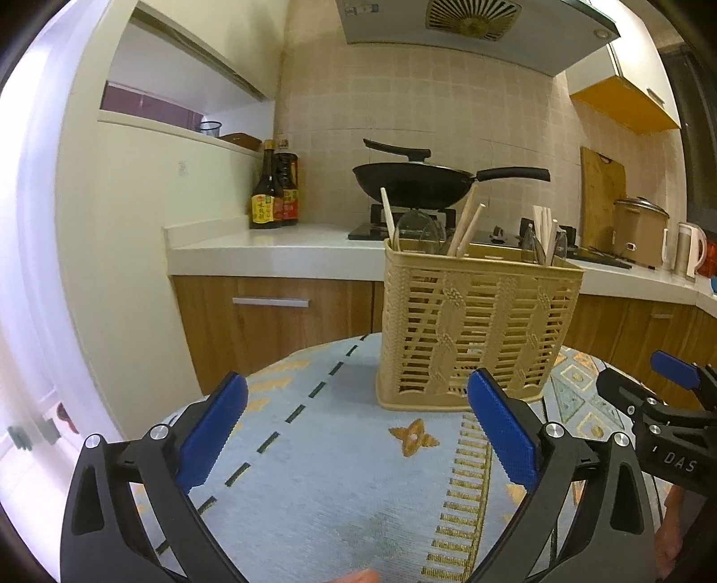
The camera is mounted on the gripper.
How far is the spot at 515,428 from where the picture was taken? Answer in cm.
About 6.9 cm from the camera.
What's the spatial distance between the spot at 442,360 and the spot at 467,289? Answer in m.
That's roughly 0.065 m.
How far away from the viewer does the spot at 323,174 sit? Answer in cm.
93.4 cm.
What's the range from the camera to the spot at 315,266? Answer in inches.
It's roughly 16.6 in from the lens.
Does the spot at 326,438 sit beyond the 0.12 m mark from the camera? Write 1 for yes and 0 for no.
1
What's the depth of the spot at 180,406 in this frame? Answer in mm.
Its depth is about 470 mm.
